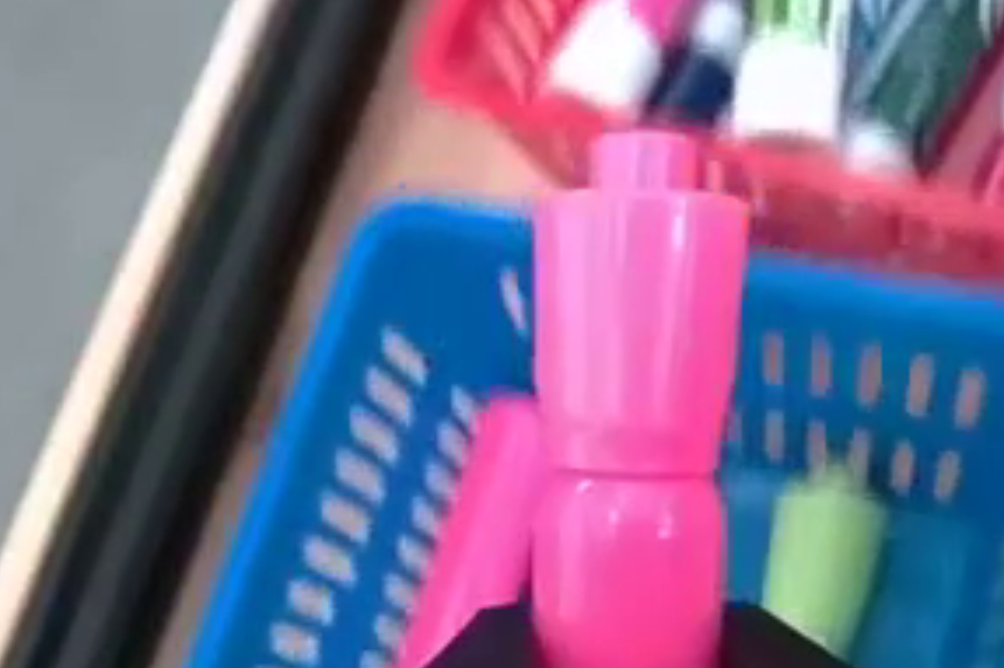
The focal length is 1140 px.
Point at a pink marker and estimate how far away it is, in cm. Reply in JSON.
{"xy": [638, 239], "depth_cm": 9.0}
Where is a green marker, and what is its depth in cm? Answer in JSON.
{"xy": [942, 33], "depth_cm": 19.9}
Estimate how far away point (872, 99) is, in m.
0.196
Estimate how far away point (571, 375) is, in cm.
9.4
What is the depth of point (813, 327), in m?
0.159
